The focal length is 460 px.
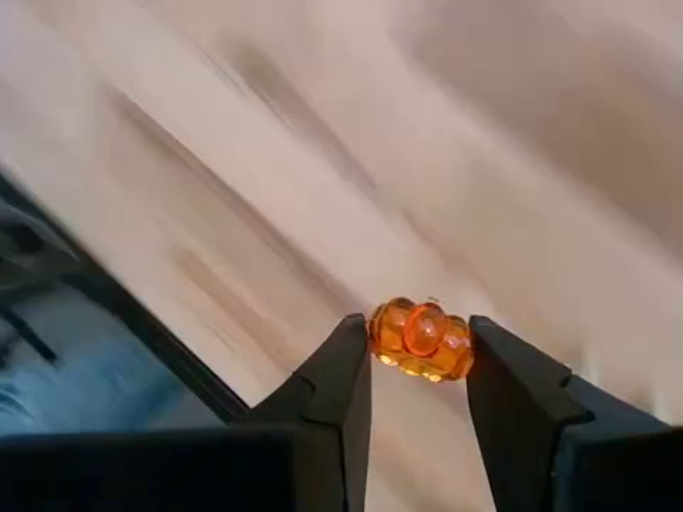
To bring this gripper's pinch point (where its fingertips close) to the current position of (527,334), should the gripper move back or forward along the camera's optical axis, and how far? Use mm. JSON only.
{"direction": "forward", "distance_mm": 60}

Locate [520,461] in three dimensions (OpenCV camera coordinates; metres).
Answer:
(0.028, 0.032, 0.070)

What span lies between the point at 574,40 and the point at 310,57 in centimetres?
9.6

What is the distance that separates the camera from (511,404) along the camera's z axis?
73 mm

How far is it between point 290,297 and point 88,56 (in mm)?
158

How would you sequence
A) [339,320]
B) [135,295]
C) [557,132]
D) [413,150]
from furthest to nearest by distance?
[135,295], [339,320], [413,150], [557,132]

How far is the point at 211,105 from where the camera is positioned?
21.1 centimetres

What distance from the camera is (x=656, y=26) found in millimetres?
127

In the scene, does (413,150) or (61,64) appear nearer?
(413,150)

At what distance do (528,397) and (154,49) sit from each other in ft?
0.728

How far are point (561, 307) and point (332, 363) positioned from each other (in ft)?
0.371

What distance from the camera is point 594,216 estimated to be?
5.79 inches

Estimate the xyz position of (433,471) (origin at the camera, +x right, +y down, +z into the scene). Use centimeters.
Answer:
(4.1, 9.6, 20.2)

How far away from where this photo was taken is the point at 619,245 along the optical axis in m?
0.145

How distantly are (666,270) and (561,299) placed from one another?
1.36 inches

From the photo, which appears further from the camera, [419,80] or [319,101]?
[319,101]

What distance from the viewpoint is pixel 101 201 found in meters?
0.261

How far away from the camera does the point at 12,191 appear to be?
0.968 feet

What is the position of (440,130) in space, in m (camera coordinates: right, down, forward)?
(0.036, -0.046, 0.165)

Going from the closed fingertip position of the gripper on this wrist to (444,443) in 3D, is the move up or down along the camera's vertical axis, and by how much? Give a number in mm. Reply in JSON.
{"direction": "down", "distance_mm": 63}

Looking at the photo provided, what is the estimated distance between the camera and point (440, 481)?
20.2cm

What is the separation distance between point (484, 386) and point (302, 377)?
1.38 inches

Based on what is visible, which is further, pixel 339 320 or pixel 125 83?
pixel 125 83

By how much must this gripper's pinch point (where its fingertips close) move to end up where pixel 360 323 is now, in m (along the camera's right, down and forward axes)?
(-0.016, -0.003, -0.006)

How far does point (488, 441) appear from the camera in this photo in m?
0.084

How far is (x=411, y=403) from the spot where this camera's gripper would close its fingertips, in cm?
10.3

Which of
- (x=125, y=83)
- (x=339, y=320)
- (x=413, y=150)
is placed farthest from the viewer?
(x=125, y=83)
